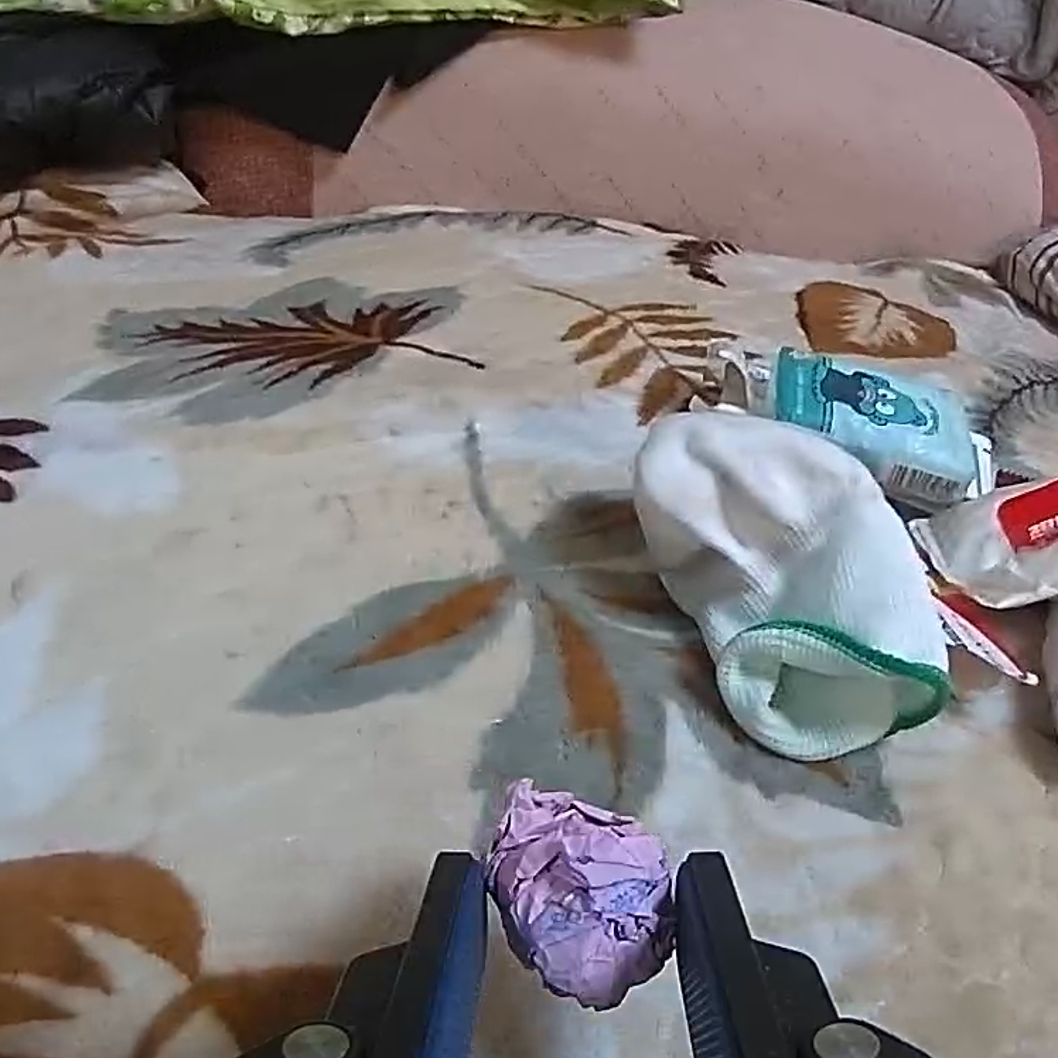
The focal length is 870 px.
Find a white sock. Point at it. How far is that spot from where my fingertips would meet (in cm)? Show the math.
Where the fingertips would meet: pixel (580, 881), depth: about 13.1 cm
White sock: pixel (787, 591), depth: about 20.9 cm
Ahead = object depth - fingertip depth = 20.9 - 13.1 = 7.8 cm
Right of the fingertips: about 5.0 cm
Down from the fingertips: about -5.0 cm
Straight-line distance = sqrt(ahead^2 + right^2 + down^2) = sqrt(7.8^2 + 5.0^2 + (-5.0)^2) = 10.5 cm
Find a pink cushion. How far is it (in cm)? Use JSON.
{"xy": [702, 125], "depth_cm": 52.5}
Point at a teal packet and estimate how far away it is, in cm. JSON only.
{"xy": [879, 415], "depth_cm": 28.3}
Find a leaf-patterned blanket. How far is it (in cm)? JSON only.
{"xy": [23, 620], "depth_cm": 17.9}
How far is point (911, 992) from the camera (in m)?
0.16
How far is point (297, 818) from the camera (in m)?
0.16
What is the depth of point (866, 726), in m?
0.21
